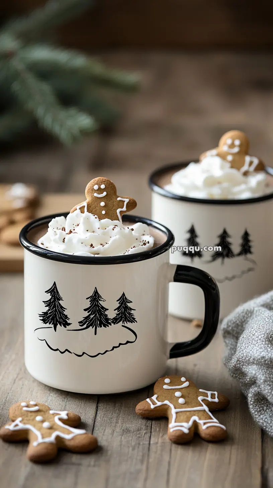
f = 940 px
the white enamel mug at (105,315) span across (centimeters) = 10
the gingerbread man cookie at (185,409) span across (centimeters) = 5
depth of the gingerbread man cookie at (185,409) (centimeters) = 52
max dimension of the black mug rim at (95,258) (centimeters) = 8
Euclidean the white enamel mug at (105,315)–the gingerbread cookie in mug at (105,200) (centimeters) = 7
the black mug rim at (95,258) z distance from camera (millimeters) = 511
